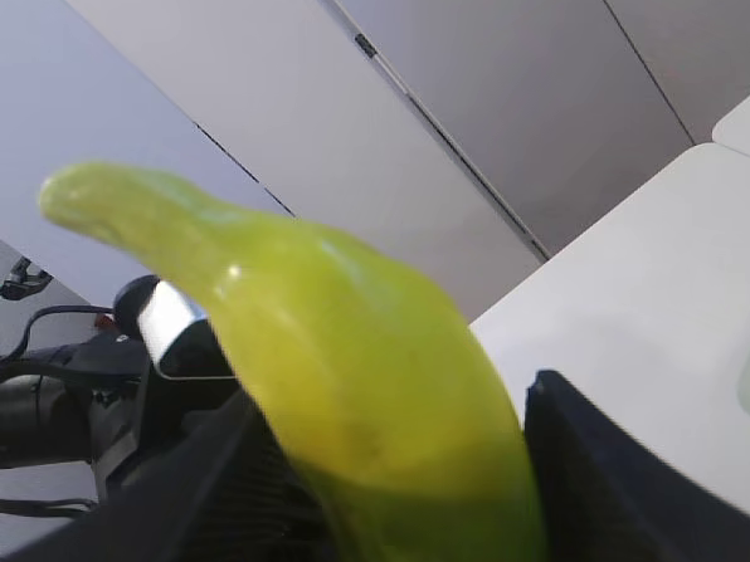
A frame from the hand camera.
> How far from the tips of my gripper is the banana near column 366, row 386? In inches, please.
1.2 inches
